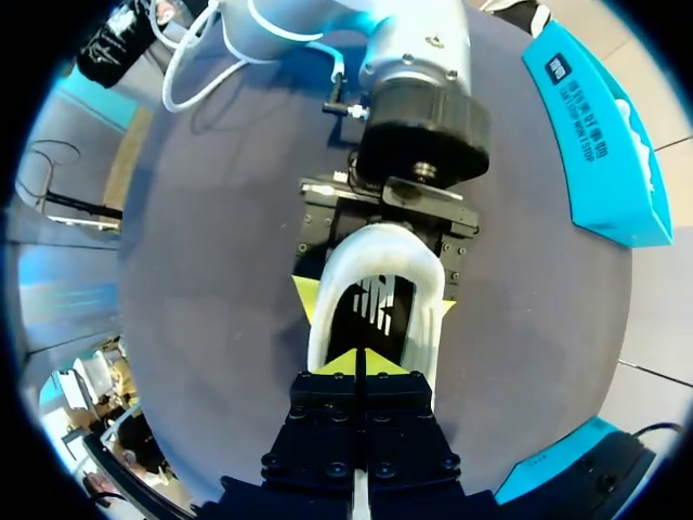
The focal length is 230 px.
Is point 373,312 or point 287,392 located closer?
point 373,312

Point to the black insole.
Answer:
(373, 310)

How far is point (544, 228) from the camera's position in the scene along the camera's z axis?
0.210 metres

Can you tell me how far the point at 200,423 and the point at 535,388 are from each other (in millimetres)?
449

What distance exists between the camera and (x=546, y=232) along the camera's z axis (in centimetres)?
21.0

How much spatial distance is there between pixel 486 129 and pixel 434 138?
0.105ft

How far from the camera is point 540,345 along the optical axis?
0.209 meters

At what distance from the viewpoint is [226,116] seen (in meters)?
0.193

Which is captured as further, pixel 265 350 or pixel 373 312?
pixel 265 350

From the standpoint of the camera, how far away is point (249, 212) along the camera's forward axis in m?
0.195

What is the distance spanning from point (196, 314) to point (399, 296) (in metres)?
0.205

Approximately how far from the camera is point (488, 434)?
20.5cm

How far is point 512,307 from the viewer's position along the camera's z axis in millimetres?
206

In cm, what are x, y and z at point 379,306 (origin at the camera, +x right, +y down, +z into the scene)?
(1.3, 2.9, 16.2)

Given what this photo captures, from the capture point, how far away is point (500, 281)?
0.206 metres

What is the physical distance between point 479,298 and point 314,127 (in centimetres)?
24.0

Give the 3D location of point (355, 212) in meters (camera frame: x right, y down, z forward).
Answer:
(-0.006, -0.047, 0.199)
